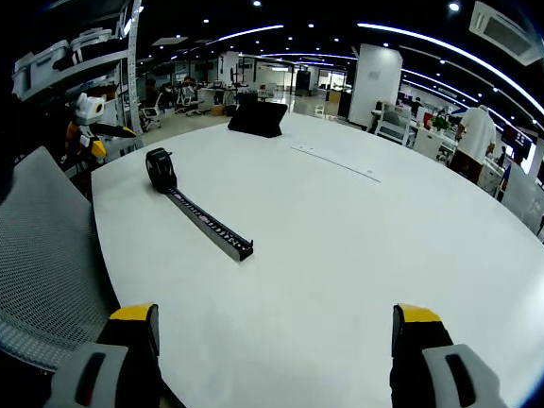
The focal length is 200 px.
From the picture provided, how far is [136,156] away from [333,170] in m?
0.647

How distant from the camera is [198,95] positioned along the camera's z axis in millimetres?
4859

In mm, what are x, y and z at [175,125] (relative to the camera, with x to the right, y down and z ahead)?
(-2249, -1875, 4048)

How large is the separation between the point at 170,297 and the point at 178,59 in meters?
7.268

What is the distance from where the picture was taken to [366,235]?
31.2 centimetres

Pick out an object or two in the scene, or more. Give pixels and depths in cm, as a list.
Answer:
- tape measure (160,167): 35.8 cm

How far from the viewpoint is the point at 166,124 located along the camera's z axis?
4222mm

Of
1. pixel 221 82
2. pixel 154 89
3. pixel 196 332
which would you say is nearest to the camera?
pixel 196 332

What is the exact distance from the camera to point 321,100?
18.091 ft

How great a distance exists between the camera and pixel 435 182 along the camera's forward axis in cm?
54.7

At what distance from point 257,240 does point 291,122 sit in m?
0.829

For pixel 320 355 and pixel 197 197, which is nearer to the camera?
pixel 320 355

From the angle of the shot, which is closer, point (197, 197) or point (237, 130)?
point (197, 197)

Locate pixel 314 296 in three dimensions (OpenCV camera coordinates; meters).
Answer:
(0.051, 0.111, 0.220)

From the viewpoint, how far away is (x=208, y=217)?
1.035ft

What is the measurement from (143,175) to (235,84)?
565.8 cm

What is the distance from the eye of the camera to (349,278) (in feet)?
0.793

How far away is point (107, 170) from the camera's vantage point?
49.4 cm
